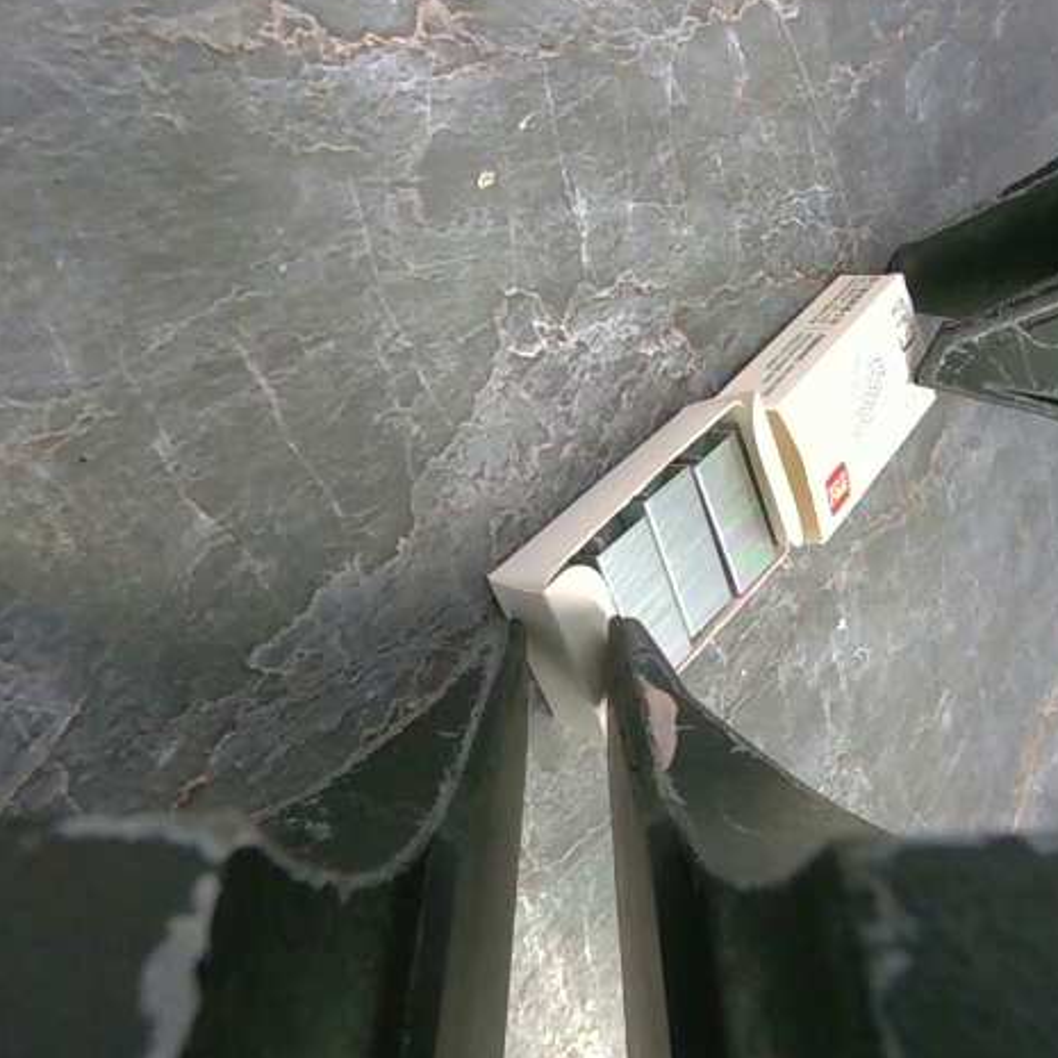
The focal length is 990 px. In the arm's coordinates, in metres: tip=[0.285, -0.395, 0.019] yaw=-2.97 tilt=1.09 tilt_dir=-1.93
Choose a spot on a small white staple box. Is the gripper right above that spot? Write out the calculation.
Small white staple box: pixel (824, 408)
Spot straight below the gripper: (562, 642)
Error right in the image ≈ 0.056 m
Error up in the image ≈ 0.038 m
Image right, in the arm's axes = (cos(yaw), sin(yaw)) = (cos(-2.97), sin(-2.97)) = (-0.985, -0.171)
Image up, in the arm's axes = (-sin(yaw), cos(yaw)) = (0.171, -0.985)
Move = error right * image right + error up * image up = 0.056 * (-0.985, -0.171) + 0.038 * (0.171, -0.985) = (-0.049, -0.047) m
Goal = tip + move = (0.285, -0.395) + (-0.049, -0.047) = (0.236, -0.442) m
Length of the move = sqrt((-0.049)^2 + (-0.047)^2) = 0.068 m
Lined up (within 0.02 m)? 0.068 >= 0.02, so no
